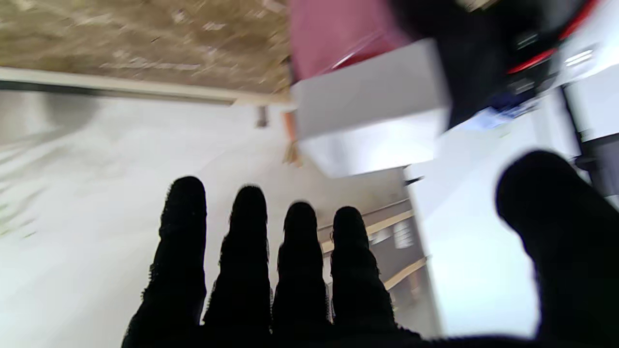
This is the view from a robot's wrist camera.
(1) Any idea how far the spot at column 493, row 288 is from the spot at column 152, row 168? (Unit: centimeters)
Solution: It comes to 160.2cm.
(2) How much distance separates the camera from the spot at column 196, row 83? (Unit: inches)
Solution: The depth is 21.2in.
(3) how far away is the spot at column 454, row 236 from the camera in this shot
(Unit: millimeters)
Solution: Roughly 1462mm from the viewpoint.
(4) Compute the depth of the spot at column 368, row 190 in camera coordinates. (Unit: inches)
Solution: Depth: 38.9in.
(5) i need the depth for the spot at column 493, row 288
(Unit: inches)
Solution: It's roughly 51.8in from the lens.
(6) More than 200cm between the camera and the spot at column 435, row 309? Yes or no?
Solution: No.
